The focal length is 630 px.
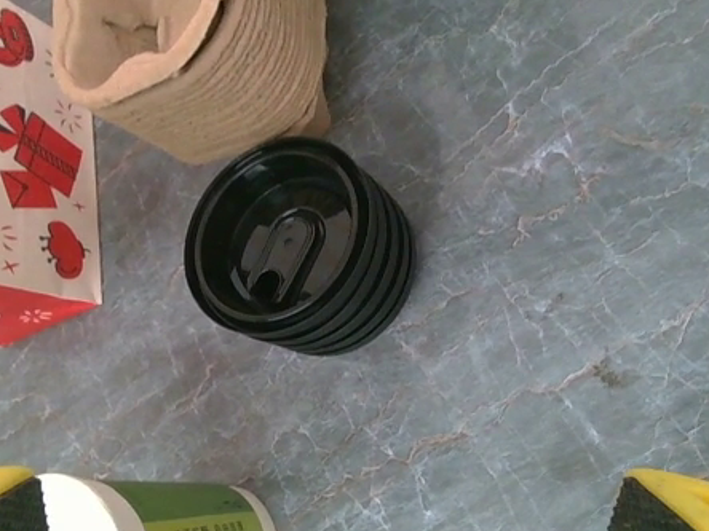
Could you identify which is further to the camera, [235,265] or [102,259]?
[102,259]

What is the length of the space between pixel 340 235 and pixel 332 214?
0.037 feet

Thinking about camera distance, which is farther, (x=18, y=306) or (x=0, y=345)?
(x=0, y=345)

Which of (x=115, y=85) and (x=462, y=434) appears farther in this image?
(x=462, y=434)

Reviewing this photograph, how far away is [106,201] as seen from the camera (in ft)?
1.39

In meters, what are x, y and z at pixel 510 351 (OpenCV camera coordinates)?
(0.068, 0.038, 0.275)

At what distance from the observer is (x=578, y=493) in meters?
0.25

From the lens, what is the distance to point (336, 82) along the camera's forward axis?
35.1cm

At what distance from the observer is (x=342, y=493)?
0.30 metres

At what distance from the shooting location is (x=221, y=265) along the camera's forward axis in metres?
0.29

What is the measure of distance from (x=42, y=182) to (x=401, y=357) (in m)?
0.26

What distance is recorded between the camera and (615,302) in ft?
0.85

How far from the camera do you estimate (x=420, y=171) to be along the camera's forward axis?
0.31m

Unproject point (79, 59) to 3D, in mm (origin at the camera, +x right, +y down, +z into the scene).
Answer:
(-127, -95, 280)

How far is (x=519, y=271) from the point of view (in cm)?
28.0

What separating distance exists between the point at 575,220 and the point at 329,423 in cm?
14.9

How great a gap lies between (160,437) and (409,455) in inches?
6.09

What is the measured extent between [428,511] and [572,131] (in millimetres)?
180

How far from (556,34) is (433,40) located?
63 mm

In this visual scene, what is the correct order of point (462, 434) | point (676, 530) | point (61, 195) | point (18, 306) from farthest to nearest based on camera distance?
point (61, 195)
point (18, 306)
point (462, 434)
point (676, 530)

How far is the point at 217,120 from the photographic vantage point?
279mm

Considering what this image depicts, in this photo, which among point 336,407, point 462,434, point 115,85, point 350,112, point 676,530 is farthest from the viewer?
point 350,112

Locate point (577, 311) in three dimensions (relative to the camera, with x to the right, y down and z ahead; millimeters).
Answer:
(93, 19, 265)
